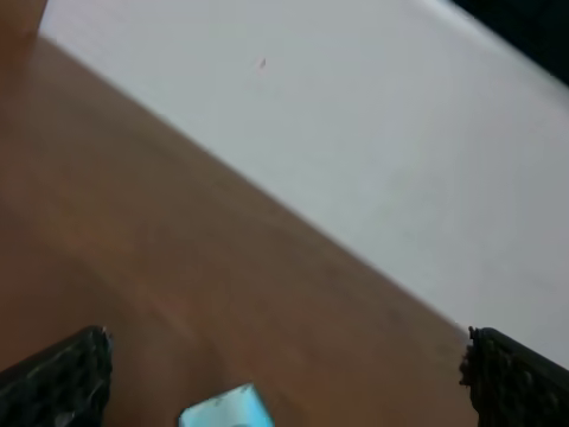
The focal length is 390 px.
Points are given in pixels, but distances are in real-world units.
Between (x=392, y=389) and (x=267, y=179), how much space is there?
357mm

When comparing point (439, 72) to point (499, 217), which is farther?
point (499, 217)

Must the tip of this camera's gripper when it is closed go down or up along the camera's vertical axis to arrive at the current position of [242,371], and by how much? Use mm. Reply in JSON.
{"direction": "down", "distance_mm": 99}

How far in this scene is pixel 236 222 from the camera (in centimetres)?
50.7

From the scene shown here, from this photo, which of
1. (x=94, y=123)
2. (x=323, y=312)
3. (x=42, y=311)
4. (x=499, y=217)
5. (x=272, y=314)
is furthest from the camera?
(x=499, y=217)

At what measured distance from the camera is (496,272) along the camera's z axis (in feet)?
2.001

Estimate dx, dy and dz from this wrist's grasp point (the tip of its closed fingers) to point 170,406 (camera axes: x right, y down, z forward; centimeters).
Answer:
(-7.9, 9.9, 17.0)

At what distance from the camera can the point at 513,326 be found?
2.089 ft

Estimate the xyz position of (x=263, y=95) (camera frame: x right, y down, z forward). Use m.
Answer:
(-0.032, -0.180, 0.588)

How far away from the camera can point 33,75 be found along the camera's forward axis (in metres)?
0.508

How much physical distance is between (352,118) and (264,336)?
1.146ft

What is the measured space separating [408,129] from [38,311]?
0.497 meters

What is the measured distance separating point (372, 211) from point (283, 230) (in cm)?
15.2

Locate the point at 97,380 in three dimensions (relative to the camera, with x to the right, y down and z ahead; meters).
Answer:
(-0.046, 0.041, 0.095)

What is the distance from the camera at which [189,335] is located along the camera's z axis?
321mm

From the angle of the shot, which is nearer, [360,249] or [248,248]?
[248,248]

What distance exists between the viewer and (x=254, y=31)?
561mm

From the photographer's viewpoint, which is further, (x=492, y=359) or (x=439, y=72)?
(x=439, y=72)

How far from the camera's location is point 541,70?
50.9cm

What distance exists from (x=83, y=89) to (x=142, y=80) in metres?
0.095

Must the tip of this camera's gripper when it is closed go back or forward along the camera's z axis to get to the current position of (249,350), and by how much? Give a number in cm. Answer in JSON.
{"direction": "forward", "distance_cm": 25.0}

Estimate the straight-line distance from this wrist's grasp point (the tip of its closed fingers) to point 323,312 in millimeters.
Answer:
374

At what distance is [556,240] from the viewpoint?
57.7 centimetres

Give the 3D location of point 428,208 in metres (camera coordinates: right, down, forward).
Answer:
(0.223, -0.008, 0.594)

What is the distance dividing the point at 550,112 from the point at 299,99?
34.9 centimetres

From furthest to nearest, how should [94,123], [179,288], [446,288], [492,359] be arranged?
[446,288]
[94,123]
[179,288]
[492,359]

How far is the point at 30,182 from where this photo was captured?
0.354 meters
